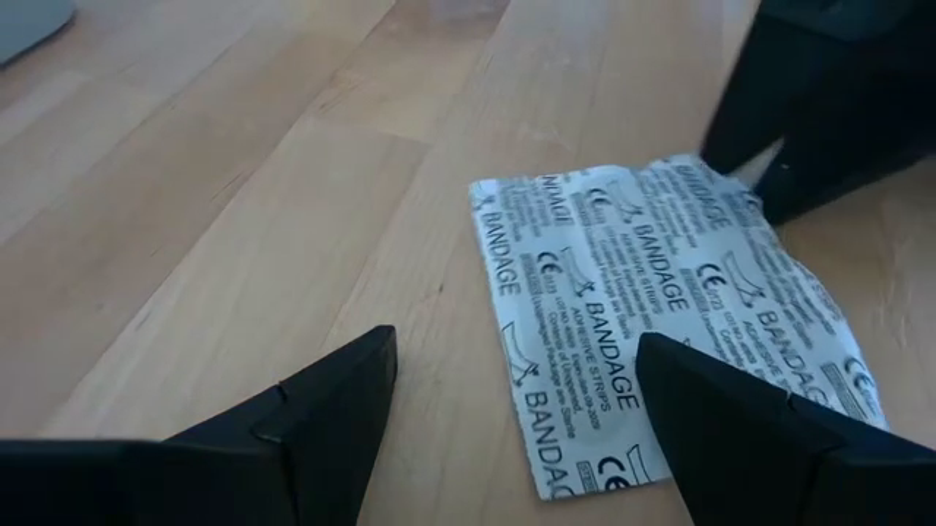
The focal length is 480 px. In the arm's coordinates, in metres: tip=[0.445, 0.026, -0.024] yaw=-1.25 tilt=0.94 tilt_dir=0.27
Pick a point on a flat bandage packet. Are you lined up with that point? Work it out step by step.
Flat bandage packet: pixel (607, 300)
Going straight down, the gripper lands at: (515, 349)
Error right in the picture: about 0.019 m
Error up in the picture: about 0.005 m
Picture right, in the arm's axes = (cos(yaw), sin(yaw)) = (cos(-1.25), sin(-1.25)) = (0.315, -0.949)
Picture up, in the arm's axes = (-sin(yaw), cos(yaw)) = (0.949, 0.315)
Move = error right * picture right + error up * picture up = 0.019 * (0.315, -0.949) + 0.005 * (0.949, 0.315) = (0.011, -0.016) m
Goal = tip + move = (0.445, 0.026) + (0.011, -0.016) = (0.456, 0.010) m
Length of the move = sqrt(0.011^2 + (-0.016)^2) = 0.019 m
Lined up (within 0.02 m)? 0.019 < 0.02, so yes
